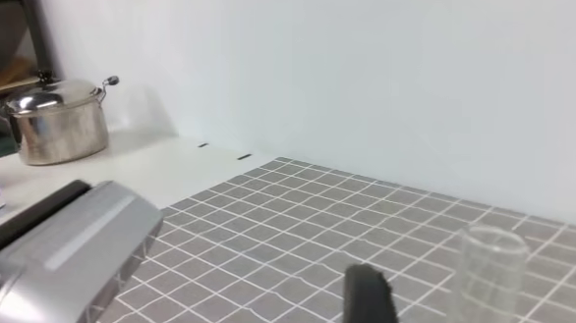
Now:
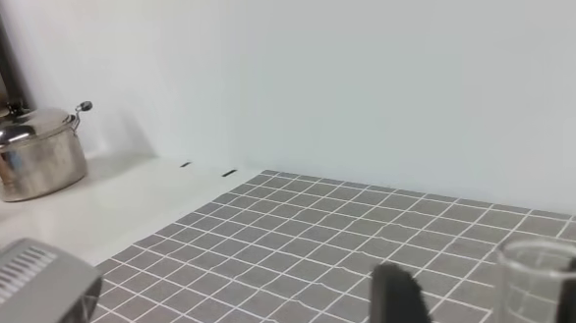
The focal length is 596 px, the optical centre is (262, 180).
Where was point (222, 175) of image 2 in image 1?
[238, 158]
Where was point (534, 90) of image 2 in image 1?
[541, 102]
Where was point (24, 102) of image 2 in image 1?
[53, 71]
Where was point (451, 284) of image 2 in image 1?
[446, 275]
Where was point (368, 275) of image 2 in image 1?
[367, 260]
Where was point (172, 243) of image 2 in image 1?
[185, 216]
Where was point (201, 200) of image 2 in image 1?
[216, 180]
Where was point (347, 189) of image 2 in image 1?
[356, 182]
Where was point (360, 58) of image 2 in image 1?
[380, 57]
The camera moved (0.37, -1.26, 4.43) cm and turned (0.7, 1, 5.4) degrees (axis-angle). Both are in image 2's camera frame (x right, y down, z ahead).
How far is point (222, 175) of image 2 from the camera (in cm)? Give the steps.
Match in image 1: (238, 158)
Lens distortion: small
Corrected for the turn = (238, 158) rotated by (-0.7, -1, -5.4) degrees = (226, 168)
Shift in y = 168 - 175 = -7 px, too small to triangulate
Estimated depth ~ 107.8 cm
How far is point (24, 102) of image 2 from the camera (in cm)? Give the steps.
Match in image 1: (53, 71)
Lens distortion: small
Corrected for the turn = (53, 71) rotated by (-0.7, -1, -5.4) degrees = (33, 99)
Shift in x = 33 - 24 = 9 px, too small to triangulate
Estimated depth ~ 164.1 cm
